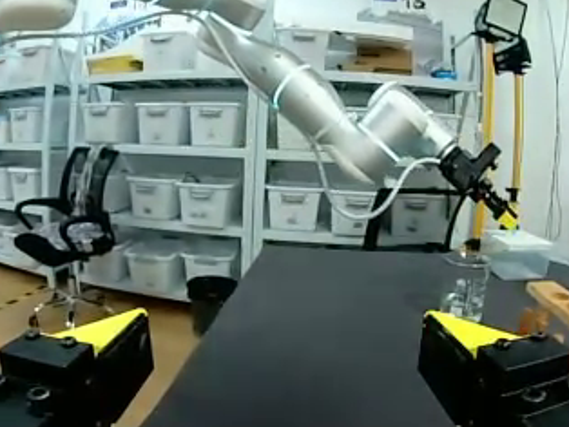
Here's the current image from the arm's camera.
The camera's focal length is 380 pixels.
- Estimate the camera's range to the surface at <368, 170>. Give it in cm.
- 64.8 cm
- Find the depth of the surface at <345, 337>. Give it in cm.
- 41.1 cm
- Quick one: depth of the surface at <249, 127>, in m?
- 1.932 m
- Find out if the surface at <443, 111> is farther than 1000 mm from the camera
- yep
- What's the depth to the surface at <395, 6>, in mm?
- 2203 mm
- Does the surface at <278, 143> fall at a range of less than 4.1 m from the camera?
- yep
